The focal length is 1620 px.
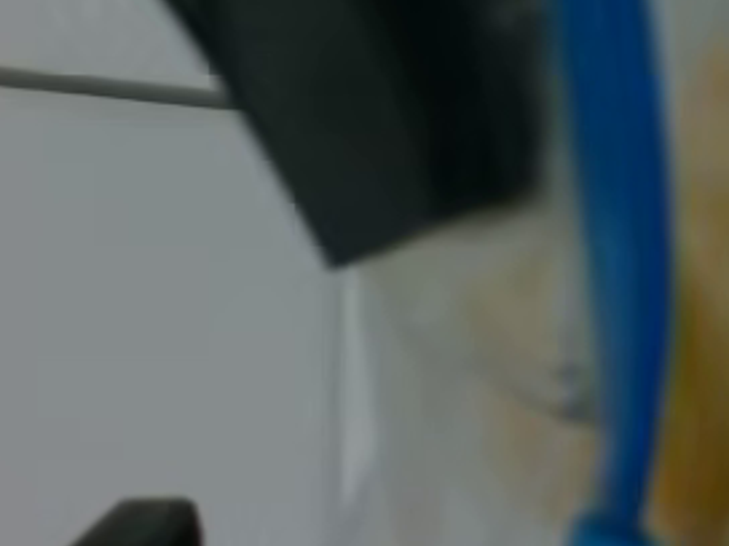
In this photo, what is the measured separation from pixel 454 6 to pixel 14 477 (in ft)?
1.348

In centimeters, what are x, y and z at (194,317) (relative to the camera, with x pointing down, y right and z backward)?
(1.4, -5.3, -52.3)

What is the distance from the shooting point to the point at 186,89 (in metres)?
0.535

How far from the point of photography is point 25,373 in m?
0.501

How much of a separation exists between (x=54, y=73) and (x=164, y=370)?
0.099 metres

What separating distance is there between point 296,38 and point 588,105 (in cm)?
2.1

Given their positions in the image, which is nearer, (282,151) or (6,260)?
(282,151)

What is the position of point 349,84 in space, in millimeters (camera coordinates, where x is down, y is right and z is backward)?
(-13, -1, -108)

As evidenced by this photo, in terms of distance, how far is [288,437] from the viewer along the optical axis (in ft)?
1.726

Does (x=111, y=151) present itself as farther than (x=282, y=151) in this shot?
Yes

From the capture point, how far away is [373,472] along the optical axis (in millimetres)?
527

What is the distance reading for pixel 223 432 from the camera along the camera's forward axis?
51.9cm

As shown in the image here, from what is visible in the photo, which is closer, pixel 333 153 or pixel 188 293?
pixel 333 153

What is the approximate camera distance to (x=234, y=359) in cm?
52.5

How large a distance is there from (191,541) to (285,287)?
418 mm

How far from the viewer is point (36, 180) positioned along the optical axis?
51.2cm

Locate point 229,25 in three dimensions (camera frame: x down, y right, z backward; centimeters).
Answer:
(-1.7, -0.9, -11.4)

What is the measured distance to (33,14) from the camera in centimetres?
52.1

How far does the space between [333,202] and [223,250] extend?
16.54 inches

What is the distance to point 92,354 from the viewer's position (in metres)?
0.509
